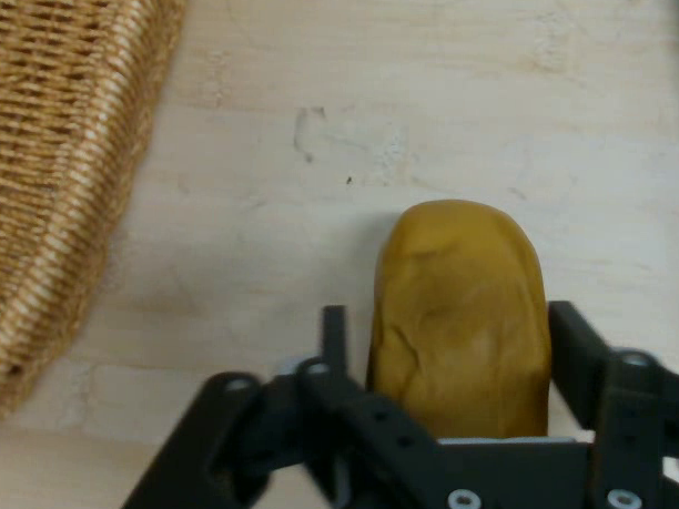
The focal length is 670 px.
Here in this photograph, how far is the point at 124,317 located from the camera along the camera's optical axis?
228 millimetres

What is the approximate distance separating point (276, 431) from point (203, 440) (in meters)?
0.02

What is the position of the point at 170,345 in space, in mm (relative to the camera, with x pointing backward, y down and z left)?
(-224, 30, 56)

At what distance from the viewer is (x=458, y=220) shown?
188 mm

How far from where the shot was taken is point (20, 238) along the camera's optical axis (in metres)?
0.22

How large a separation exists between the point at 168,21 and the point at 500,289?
15.4 centimetres

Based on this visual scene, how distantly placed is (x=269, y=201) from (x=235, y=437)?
119mm

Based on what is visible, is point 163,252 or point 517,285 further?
point 163,252

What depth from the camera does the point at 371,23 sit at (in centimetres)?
24.9

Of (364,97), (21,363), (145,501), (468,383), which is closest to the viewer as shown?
(145,501)

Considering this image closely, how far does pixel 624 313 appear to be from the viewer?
0.707 feet

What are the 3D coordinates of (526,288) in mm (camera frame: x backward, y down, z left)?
(-175, 9, -49)

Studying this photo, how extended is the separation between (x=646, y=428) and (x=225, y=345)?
5.60 inches

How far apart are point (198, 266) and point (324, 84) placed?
8.0 centimetres

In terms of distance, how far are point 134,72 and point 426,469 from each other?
17.6 centimetres

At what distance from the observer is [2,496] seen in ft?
0.71

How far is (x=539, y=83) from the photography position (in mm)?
238

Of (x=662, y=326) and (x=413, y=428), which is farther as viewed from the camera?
(x=662, y=326)

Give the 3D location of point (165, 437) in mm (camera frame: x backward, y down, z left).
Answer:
(-217, 59, 56)

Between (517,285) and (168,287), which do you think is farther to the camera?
(168,287)

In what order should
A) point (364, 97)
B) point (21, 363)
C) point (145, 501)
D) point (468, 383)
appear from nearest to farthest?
1. point (145, 501)
2. point (468, 383)
3. point (21, 363)
4. point (364, 97)

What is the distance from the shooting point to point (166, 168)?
0.24m

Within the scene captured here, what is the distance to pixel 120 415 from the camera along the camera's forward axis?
22.0 centimetres
